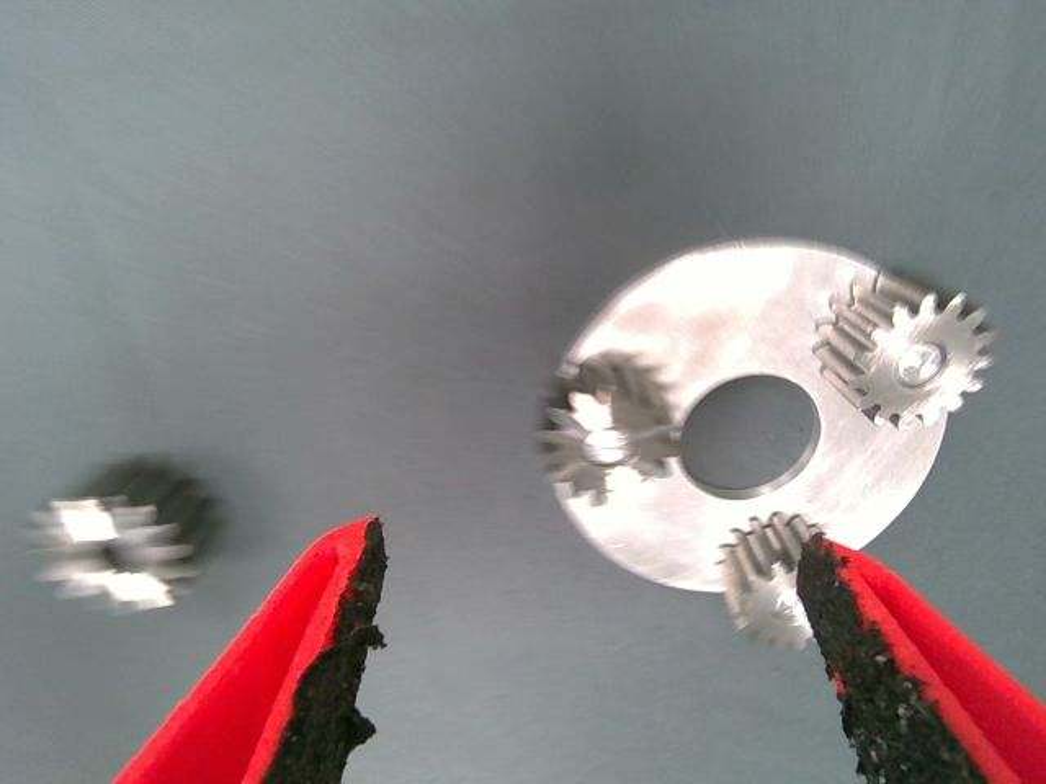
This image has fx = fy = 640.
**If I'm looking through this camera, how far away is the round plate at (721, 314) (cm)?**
20.5

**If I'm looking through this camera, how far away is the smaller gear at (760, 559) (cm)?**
22.7

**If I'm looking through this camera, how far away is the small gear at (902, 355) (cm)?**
17.6

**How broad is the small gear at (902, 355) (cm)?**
4.6

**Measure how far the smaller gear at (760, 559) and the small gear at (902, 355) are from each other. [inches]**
3.5

